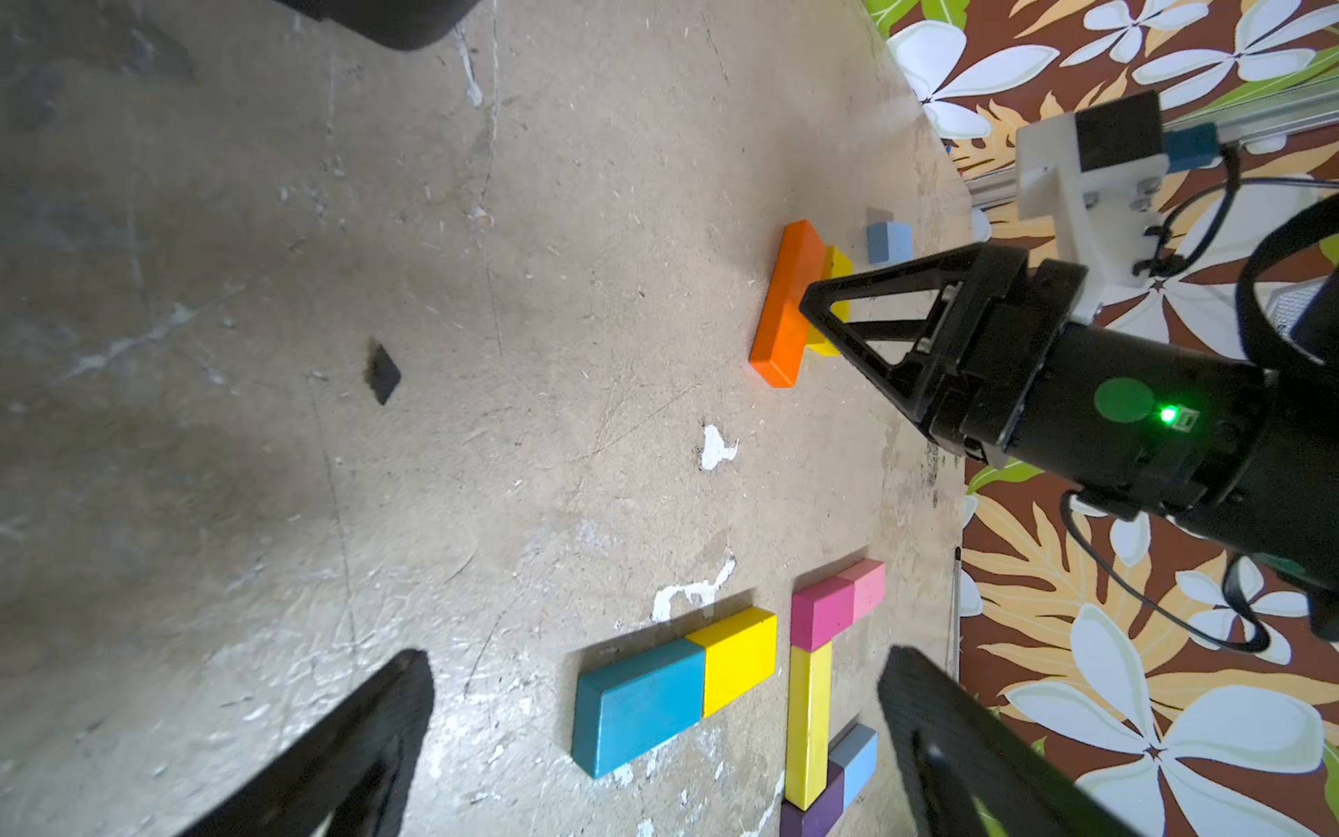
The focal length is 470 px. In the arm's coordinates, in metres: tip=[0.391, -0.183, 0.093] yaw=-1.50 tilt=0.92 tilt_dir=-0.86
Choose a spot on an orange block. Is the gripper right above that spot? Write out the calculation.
Orange block: pixel (783, 326)
Going straight down, the gripper lands at: (484, 585)
Error right in the image ≈ 0.158 m
Error up in the image ≈ 0.097 m
Image right, in the arm's axes = (cos(yaw), sin(yaw)) = (cos(-1.50), sin(-1.50)) = (0.071, -0.997)
Image up, in the arm's axes = (-sin(yaw), cos(yaw)) = (0.997, 0.071)
Move = error right · image right + error up · image up = 0.158 · (0.071, -0.997) + 0.097 · (0.997, 0.071) = (0.108, -0.151) m
New position = tip + move = (0.391, -0.183) + (0.108, -0.151) = (0.499, -0.334) m
Length of the move = √(0.108² + (-0.151)²) = 0.186 m
Lined up (within 0.02 m)? 0.186 ≥ 0.02, so no
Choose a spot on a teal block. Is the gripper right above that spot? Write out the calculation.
Teal block: pixel (639, 699)
Going straight down, the gripper lands at: (484, 585)
Error right in the image ≈ 0.056 m
Error up in the image ≈ -0.051 m
Image right, in the arm's axes = (cos(yaw), sin(yaw)) = (cos(-1.50), sin(-1.50)) = (0.071, -0.997)
Image up, in the arm's axes = (-sin(yaw), cos(yaw)) = (0.997, 0.071)
Move = error right · image right + error up · image up = 0.056 · (0.071, -0.997) + (-0.051) · (0.997, 0.071) = (-0.047, -0.059) m
New position = tip + move = (0.391, -0.183) + (-0.047, -0.059) = (0.344, -0.242) m
Length of the move = √((-0.047)² + (-0.059)²) = 0.075 m
Lined up (within 0.02 m)? 0.075 ≥ 0.02, so no
